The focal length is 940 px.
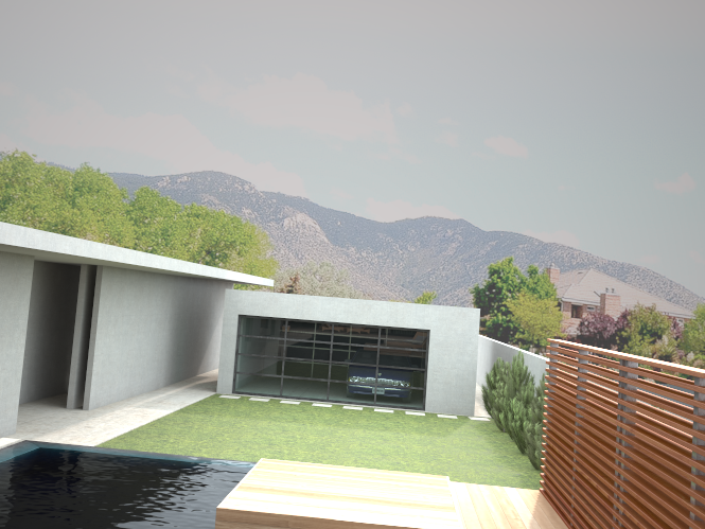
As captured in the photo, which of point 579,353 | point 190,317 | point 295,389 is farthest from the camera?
point 190,317

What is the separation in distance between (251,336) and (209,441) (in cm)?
873

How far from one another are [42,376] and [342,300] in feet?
26.7

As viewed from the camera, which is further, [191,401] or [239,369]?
[239,369]

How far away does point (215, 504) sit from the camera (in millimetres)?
8973

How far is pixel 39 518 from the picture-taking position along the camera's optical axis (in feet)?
25.7

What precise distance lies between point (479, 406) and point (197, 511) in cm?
1949

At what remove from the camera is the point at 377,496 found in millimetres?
8737

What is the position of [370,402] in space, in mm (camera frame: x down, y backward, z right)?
(3622, -25080, 458)

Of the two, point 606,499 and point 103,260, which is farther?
point 103,260

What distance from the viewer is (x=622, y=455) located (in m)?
7.43

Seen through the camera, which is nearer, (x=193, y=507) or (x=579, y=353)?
(x=193, y=507)

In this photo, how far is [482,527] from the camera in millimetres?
8980

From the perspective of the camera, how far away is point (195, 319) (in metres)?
28.8

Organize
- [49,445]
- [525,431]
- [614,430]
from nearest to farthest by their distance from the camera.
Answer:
[614,430] → [49,445] → [525,431]

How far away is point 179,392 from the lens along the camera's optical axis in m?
24.3

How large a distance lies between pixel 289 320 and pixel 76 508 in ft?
55.6

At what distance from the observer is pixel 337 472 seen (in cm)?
979

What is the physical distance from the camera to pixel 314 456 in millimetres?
15979

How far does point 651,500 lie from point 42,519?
4.78 metres

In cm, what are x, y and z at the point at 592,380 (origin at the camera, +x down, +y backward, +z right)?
(102, -854, 212)

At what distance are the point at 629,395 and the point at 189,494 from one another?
4.41 meters

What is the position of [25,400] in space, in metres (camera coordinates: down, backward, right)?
(2.86, -19.64, -6.88)
